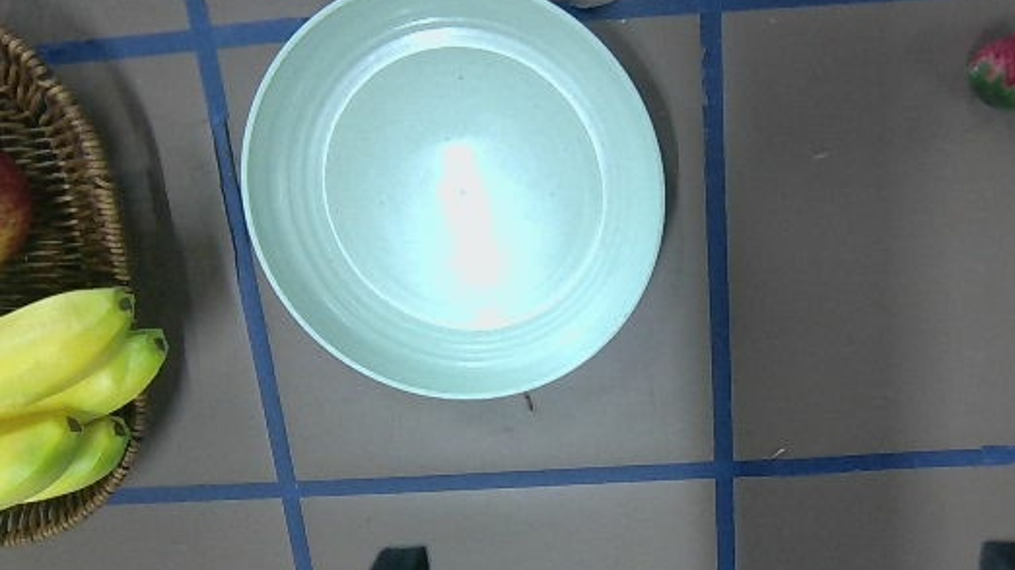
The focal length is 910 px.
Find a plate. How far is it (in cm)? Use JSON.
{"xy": [455, 183], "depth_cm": 43.9}
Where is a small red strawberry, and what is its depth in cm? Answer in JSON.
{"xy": [1008, 67], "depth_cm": 40.4}
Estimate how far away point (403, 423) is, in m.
0.48
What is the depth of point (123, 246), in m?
0.43
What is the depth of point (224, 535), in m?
0.51
